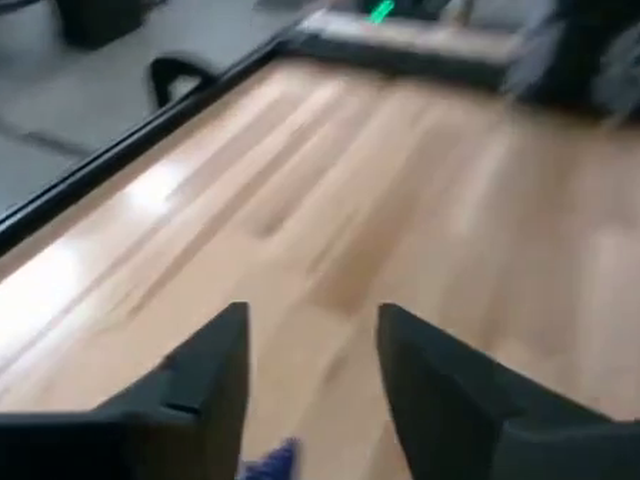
From the viewpoint, point (15, 45) is farther than point (562, 16) by approximately 251.1 centimeters.
Point (265, 222) and point (220, 7) are 359.9 centimeters apart.
Looking through the camera, point (455, 322) is about 31.2 centimeters away.
In this image, the depth of point (223, 57) is roughly 276.0 centimeters.
Point (220, 7) lies at roughly 345.4 centimeters from the camera.
The depth of point (265, 222) is 38.5 centimeters.
From the look of it, point (580, 175) is 43.8 centimeters from the camera.
